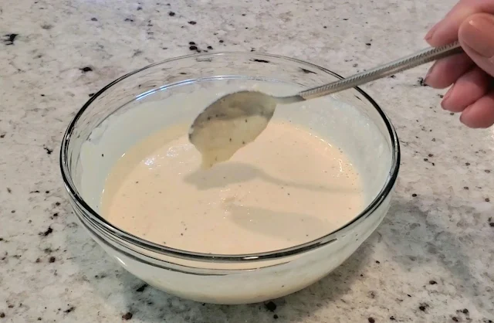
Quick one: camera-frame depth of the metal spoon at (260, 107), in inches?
The camera is 17.2 inches from the metal spoon at (260, 107).
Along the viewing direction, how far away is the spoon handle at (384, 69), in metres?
About 0.383 metres.
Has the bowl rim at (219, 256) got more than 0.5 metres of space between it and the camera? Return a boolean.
false
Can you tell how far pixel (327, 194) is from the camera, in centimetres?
Estimated at 45.8 centimetres.
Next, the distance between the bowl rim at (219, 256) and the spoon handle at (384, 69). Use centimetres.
About 12.0 centimetres apart.
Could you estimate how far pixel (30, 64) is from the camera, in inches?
Estimated at 22.4 inches.
